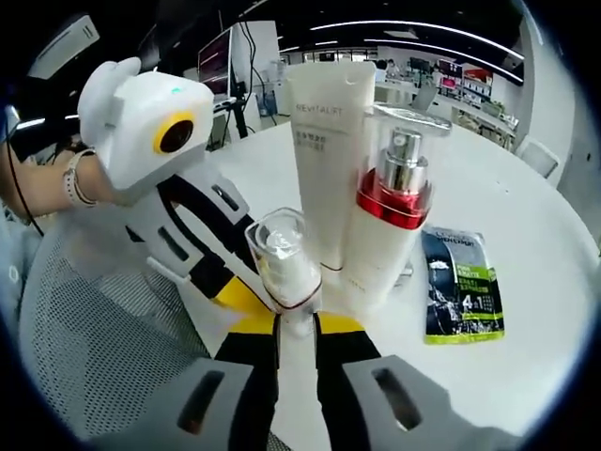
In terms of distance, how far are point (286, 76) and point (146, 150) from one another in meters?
0.088

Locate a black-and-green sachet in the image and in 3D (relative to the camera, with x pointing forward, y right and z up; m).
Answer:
(462, 291), at (0.151, 0.178, -0.072)

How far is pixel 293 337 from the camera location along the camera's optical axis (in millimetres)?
156

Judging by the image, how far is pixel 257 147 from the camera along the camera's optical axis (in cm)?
47.1

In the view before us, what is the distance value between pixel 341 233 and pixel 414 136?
8.2 centimetres

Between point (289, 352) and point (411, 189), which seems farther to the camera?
point (289, 352)

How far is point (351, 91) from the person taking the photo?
0.074 meters

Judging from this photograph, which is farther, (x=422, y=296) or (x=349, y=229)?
(x=422, y=296)

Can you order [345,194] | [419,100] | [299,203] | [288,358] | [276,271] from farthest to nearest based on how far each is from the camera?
[419,100] > [299,203] > [288,358] > [345,194] > [276,271]

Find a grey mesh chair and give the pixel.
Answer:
(103, 319)

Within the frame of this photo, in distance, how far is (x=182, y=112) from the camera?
0.071 metres

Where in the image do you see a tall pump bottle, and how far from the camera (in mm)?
(390, 216), 84 mm

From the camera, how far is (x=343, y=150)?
0.095 meters

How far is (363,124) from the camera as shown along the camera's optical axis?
0.081 m

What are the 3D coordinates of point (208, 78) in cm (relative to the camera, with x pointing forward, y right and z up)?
(50.9, -32.5, 52.7)

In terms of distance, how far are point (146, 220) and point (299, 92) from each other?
0.388 ft

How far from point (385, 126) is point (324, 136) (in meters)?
0.038

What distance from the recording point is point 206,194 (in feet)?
0.420

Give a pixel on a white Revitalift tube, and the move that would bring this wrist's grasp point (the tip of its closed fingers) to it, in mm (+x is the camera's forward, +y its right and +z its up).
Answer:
(323, 159), offset (-20, 3, 93)

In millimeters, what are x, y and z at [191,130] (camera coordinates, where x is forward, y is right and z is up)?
(86, -58, 51)

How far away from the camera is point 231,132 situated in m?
1.788
